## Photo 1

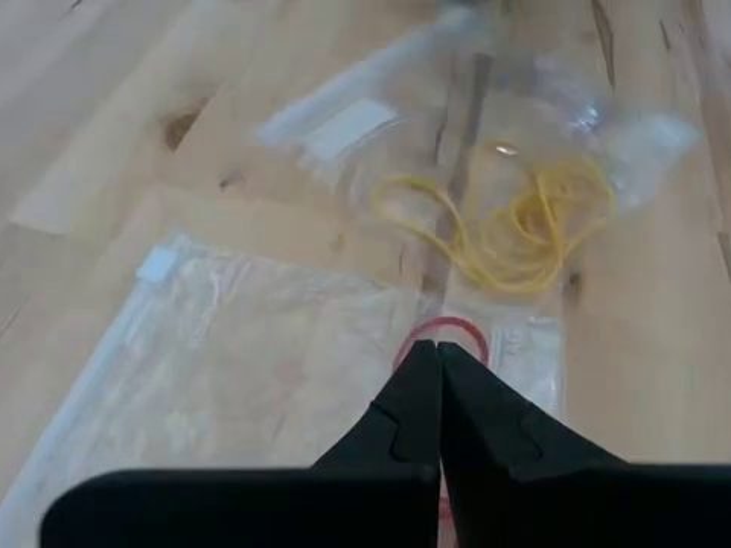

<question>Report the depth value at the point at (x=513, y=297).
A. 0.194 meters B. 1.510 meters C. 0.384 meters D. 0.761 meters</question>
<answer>A</answer>
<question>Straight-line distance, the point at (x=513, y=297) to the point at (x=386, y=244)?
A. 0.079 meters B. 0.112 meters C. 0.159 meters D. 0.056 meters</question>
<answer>D</answer>
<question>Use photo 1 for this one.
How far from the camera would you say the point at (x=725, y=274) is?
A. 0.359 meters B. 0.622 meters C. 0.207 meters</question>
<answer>C</answer>
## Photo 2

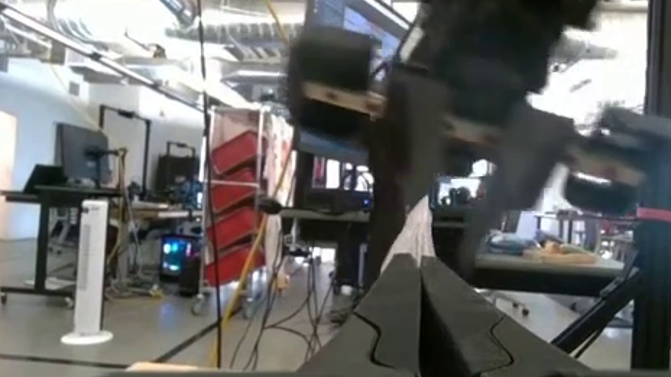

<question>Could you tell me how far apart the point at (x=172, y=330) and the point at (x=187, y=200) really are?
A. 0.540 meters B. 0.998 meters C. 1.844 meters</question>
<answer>C</answer>
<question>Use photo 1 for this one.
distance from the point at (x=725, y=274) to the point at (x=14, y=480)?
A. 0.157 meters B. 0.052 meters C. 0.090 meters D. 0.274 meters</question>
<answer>D</answer>
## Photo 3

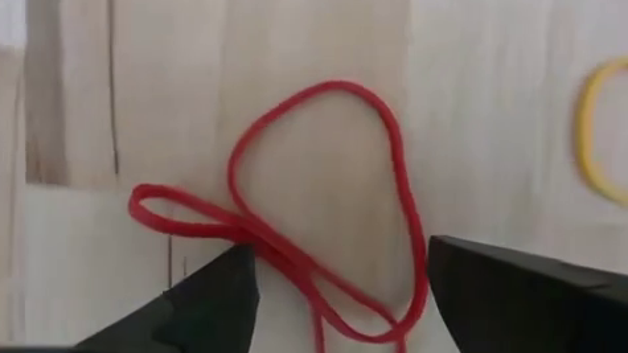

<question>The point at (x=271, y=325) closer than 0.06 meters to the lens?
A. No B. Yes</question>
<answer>A</answer>
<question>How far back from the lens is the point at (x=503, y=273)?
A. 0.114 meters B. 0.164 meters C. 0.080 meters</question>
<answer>C</answer>
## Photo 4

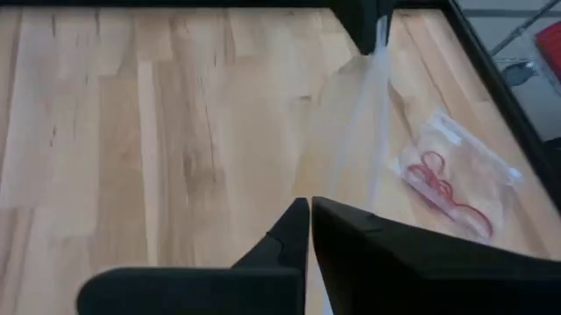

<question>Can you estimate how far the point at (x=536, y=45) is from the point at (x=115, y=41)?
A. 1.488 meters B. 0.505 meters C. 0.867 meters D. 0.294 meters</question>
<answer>A</answer>
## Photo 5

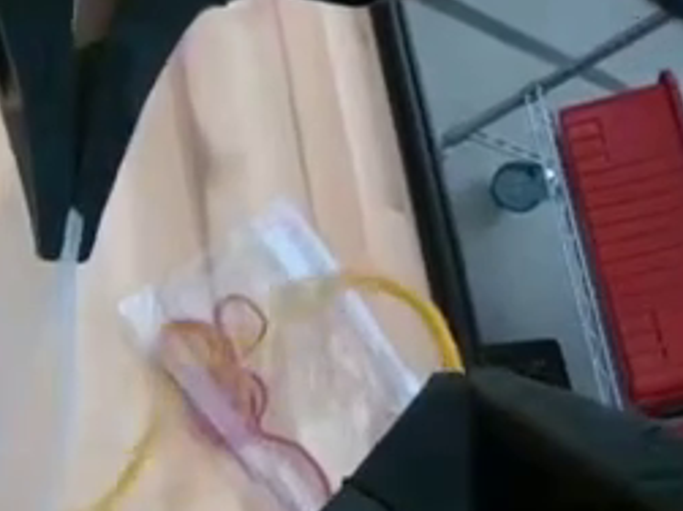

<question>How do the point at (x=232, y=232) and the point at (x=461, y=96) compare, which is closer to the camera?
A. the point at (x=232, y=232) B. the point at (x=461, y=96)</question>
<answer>A</answer>
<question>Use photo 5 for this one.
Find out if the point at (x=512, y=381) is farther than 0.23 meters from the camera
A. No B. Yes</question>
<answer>A</answer>
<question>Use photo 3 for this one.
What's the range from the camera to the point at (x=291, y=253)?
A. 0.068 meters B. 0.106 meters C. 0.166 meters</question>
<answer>B</answer>
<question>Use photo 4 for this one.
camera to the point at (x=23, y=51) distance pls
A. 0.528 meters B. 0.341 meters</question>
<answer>B</answer>
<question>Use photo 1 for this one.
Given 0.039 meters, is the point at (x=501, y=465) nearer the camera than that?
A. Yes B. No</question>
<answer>B</answer>
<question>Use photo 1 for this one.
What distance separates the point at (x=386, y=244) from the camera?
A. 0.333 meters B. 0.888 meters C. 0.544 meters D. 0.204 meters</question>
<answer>D</answer>
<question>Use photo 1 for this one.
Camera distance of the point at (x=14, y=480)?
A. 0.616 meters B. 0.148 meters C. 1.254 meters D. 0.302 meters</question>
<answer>B</answer>
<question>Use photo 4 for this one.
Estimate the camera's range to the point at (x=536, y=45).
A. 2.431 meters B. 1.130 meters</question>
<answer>B</answer>
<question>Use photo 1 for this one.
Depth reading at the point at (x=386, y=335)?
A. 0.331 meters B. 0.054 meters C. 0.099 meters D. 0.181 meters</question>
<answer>D</answer>
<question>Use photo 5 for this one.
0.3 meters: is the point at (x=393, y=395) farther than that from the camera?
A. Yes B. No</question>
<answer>A</answer>
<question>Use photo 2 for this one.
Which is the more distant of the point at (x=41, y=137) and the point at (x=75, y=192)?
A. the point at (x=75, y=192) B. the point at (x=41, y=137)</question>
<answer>B</answer>
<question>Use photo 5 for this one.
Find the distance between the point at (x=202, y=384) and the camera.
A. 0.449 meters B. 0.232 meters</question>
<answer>A</answer>
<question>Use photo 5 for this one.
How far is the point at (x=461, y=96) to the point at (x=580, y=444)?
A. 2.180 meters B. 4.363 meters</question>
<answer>A</answer>
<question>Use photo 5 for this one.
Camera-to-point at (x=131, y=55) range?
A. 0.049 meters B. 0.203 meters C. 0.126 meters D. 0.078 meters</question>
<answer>B</answer>
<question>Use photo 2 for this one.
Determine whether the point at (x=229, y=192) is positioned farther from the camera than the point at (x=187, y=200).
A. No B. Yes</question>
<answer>A</answer>
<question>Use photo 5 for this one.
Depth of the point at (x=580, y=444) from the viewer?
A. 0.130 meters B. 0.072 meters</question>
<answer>B</answer>
